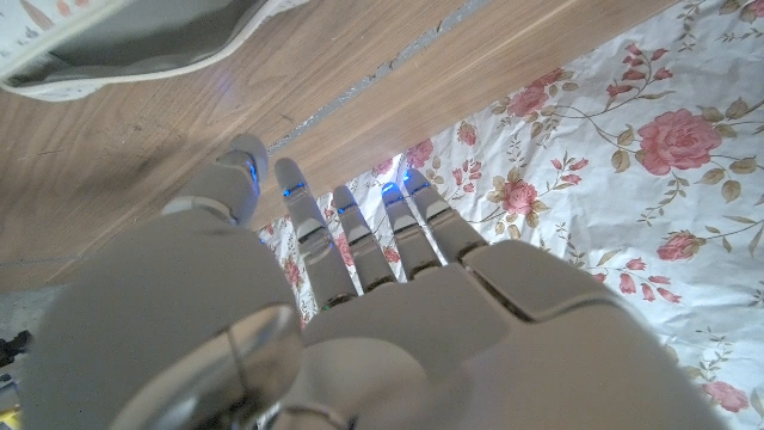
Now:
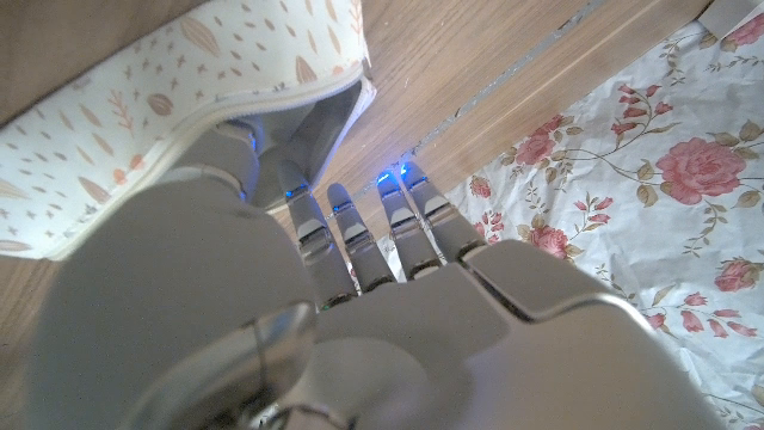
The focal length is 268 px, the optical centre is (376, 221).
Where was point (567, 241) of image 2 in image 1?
[536, 197]
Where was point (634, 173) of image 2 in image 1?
[615, 138]
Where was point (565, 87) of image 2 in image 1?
[566, 31]
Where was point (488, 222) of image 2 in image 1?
[467, 170]
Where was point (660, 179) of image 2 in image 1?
[638, 147]
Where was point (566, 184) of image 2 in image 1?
[548, 140]
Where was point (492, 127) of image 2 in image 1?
[481, 61]
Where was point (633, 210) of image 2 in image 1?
[603, 175]
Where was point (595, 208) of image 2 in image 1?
[569, 168]
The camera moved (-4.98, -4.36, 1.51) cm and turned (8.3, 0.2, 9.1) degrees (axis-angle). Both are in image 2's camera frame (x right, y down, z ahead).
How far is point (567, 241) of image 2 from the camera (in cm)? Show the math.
In image 1: (536, 197)
Lens distortion: small
Corrected for the turn = (536, 197) rotated by (-8.3, -0.2, -9.1) degrees = (531, 211)
Shift in x = 531 − 567 = -36 px
Pixels from centre = 531 − 376 = 155 px
Depth = (focal length × move right − pixels from centre × move ahead) ÷ shift = (268 × (-4.98) − 155 × 1.51) ÷ (-36) = (-1334.64 − 234.05) ÷ (-36) = -1568.69 ÷ (-36) = 43.6 cm
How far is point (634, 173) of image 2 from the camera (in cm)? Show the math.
In image 1: (615, 138)
Lens distortion: small
Corrected for the turn = (615, 138) rotated by (-8.3, -0.2, -9.1) degrees = (591, 145)
Shift in x = 591 − 634 = -43 px
Pixels from centre = 591 − 376 = 215 px
Depth = (focal length × move right − pixels from centre × move ahead) ÷ shift = (268 × (-4.98) − 215 × 1.51) ÷ (-43) = (-1334.64 − 324.65) ÷ (-43) = -1659.29 ÷ (-43) = 38.6 cm
